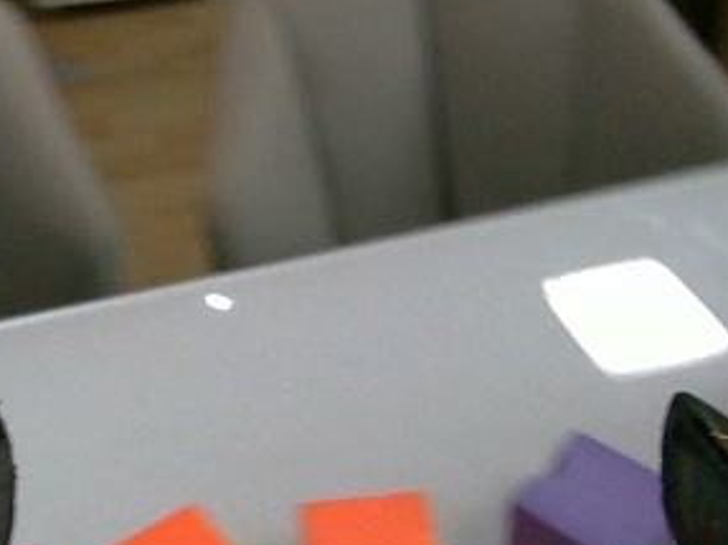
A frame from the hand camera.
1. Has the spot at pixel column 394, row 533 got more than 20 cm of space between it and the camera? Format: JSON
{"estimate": true}
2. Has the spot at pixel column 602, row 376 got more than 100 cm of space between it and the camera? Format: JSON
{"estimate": false}
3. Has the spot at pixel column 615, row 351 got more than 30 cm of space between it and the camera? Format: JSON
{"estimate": true}
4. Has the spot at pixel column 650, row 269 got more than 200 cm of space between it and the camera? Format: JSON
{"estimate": false}
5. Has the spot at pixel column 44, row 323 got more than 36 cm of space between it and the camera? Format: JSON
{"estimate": true}
